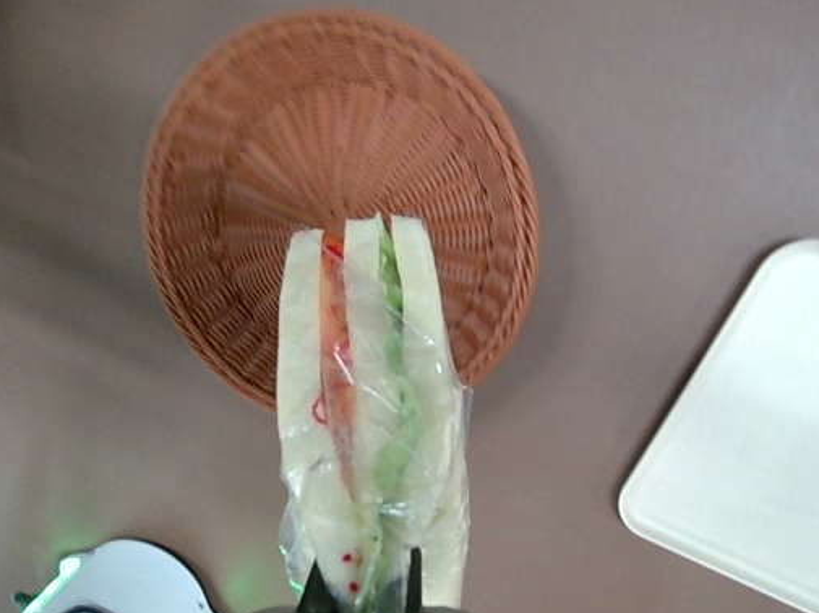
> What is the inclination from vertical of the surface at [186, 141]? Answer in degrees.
32 deg.
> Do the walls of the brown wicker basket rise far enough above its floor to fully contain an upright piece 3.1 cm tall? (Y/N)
Y.
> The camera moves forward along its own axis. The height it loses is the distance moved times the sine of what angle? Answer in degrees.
71 deg.
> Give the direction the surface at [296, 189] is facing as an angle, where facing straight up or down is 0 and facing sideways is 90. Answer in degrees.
1 deg.
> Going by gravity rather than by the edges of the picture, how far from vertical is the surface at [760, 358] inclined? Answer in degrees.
86 deg.
